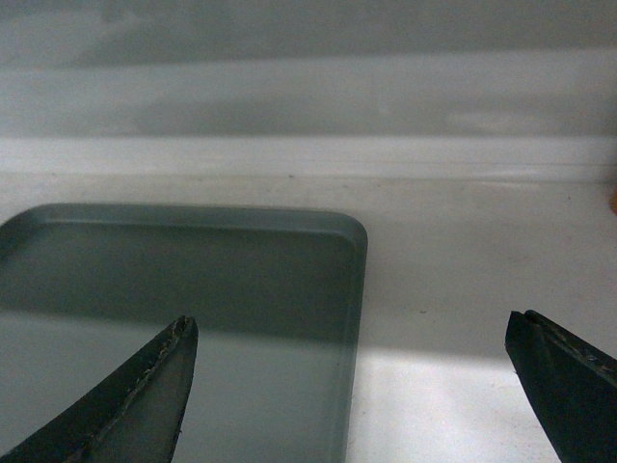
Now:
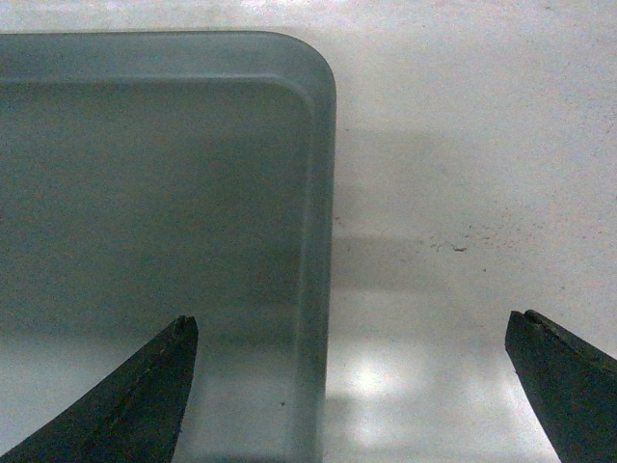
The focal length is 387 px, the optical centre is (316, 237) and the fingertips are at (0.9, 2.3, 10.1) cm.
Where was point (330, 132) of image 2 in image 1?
[363, 259]
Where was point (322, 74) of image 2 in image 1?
[361, 232]
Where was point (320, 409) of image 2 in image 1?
[353, 366]
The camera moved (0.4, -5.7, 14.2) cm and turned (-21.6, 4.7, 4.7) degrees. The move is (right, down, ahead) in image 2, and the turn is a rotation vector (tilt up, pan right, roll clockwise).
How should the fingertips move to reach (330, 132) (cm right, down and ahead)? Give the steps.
In image 1: (363, 259)
Lens distortion: small
Without the rotation = (363, 259) rotated by (21.6, -4.7, -4.7) degrees = (328, 106)
Disparity in y = 106 - 132 = -26 px
Pixels from centre = 106 - 237 = -131 px
Depth = (focal length * move down - pixels from centre * move ahead) / disparity = (387 * (-5.7) - (-131) * 14.2) / (-26) = (-2205.9 - (-1860.2)) / (-26) = -345.7 / (-26) = 13.3 cm
Right of the camera = (x - centre x) * depth / focal length = (330 - 316) * 13.3 / 387 = 0.5 cm
Down from the camera = (y - centre y) * depth / focal length = (132 - 237) * 13.3 / 387 = -3.6 cm
Offset = (right, down, depth) - fingertips = (0.5, -3.6, 13.3) - (0.9, 2.3, 10.1) = (-0.4, -5.9, 3.2) cm
Would the fingertips close on that exact spot? no
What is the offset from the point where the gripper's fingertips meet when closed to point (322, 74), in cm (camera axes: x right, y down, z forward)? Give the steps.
In image 1: (361, 232)
Lens distortion: small
Without the rotation = (361, 232) rotated by (21.6, -4.7, -4.7) degrees = (324, 76)
Disparity in x = 324 - 322 = 2 px, too small to triangulate
Depth by eye: about 15.4 cm
Right of the camera = (x - centre x) * depth / focal length = (322 - 316) * 15.4 / 387 = 0.2 cm
Down from the camera = (y - centre y) * depth / focal length = (74 - 237) * 15.4 / 387 = -6.5 cm
Offset = (right, down, depth) - fingertips = (0.2, -6.5, 15.4) - (0.9, 2.3, 10.1) = (-0.7, -8.8, 5.3) cm
Would the fingertips close on that exact spot? no
